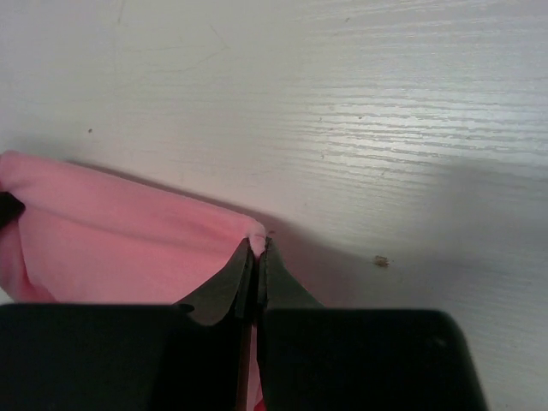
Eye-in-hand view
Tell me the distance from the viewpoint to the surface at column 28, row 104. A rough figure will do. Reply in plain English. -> Maybe 26 cm.
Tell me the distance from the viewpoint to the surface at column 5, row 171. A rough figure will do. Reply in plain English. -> Maybe 22 cm.
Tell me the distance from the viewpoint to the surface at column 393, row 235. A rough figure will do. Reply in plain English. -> Maybe 15 cm.
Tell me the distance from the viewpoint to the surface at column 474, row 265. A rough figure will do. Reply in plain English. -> Maybe 13 cm.
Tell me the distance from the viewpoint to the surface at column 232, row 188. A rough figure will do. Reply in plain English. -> Maybe 18 cm.
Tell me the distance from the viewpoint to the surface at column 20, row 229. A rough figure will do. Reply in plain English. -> Maybe 23 cm.
